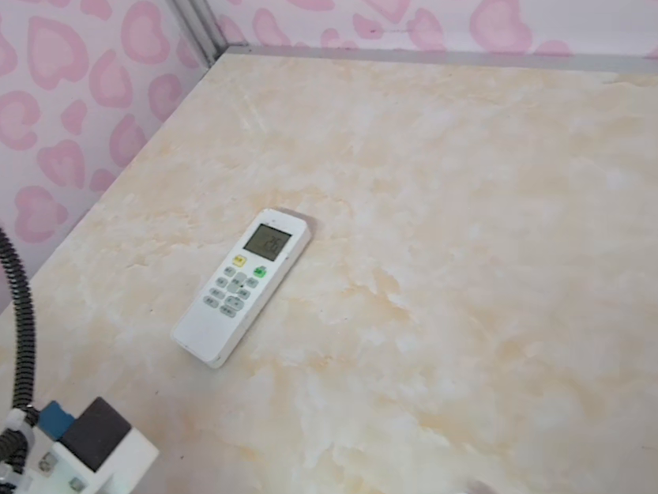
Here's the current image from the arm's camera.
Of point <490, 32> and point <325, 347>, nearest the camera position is point <325, 347>.
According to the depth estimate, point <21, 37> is 0.572 m from the camera.
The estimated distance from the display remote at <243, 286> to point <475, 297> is 0.174 m.
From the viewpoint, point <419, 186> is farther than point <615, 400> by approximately 0.142 m.
